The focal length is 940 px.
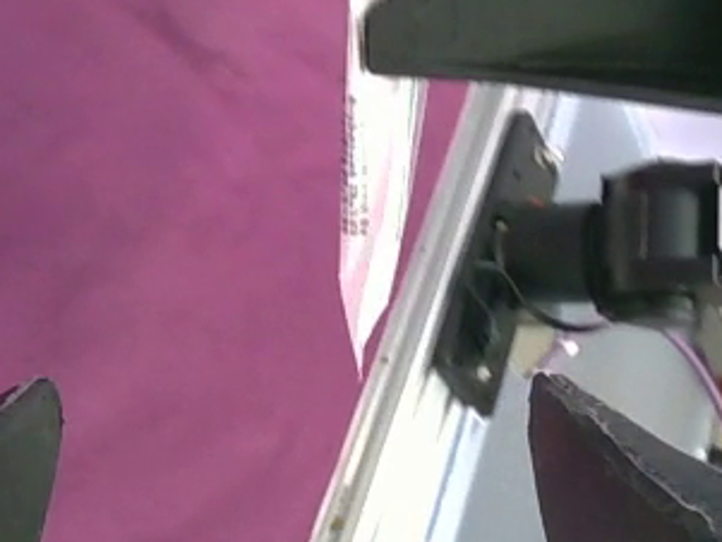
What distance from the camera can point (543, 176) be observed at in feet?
2.09

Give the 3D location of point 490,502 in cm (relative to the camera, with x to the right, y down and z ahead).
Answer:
(7.9, 14.1, 58.0)

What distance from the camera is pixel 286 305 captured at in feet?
1.37

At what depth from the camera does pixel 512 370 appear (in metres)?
0.60

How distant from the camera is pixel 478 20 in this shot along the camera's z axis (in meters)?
0.18

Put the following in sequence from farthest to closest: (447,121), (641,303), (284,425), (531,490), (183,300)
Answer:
1. (531,490)
2. (447,121)
3. (641,303)
4. (284,425)
5. (183,300)

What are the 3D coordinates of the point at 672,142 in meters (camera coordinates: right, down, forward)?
(0.287, -0.119, 0.861)

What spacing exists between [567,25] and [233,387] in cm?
24.6

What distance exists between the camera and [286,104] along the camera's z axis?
0.42 m

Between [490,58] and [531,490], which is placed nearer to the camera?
[490,58]

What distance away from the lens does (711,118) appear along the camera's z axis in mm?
823

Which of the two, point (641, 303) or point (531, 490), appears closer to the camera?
point (641, 303)

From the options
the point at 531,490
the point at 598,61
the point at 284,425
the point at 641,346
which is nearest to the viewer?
the point at 598,61

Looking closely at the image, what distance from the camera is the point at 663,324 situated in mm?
512

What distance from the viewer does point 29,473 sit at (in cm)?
13.2

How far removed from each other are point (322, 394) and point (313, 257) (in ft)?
0.21

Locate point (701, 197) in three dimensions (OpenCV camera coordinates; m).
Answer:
(0.175, -0.038, 0.482)

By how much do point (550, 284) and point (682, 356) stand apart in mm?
449

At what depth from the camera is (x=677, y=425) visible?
92.2cm

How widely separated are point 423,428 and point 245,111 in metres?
0.21

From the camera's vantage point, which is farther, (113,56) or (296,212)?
(296,212)

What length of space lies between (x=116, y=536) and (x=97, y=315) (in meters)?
0.08

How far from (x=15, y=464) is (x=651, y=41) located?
133 mm
